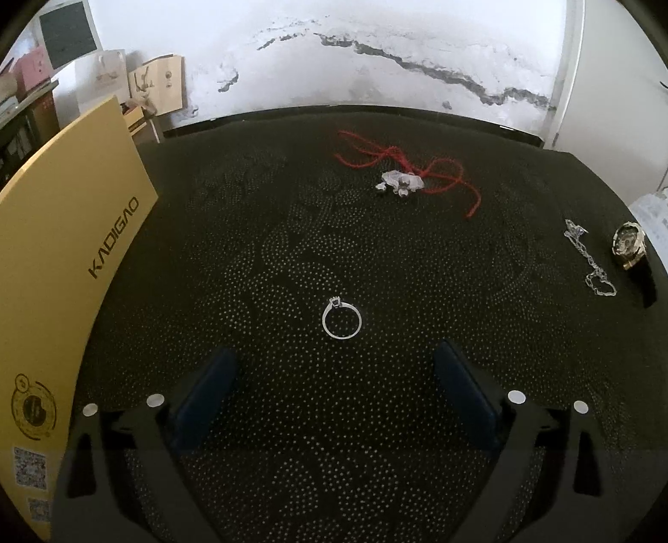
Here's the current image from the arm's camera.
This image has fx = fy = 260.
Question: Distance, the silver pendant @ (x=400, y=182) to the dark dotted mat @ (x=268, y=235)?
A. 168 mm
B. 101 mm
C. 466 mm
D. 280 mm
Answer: B

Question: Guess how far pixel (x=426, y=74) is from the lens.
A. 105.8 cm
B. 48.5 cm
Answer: A

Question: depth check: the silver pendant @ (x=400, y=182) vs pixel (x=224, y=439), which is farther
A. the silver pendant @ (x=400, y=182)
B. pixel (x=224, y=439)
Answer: A

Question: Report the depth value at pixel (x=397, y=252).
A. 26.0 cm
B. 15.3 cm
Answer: B

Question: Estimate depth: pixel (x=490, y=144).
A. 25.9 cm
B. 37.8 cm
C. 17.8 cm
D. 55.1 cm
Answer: A

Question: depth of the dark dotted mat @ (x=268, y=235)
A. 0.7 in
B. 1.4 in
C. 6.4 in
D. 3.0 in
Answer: C

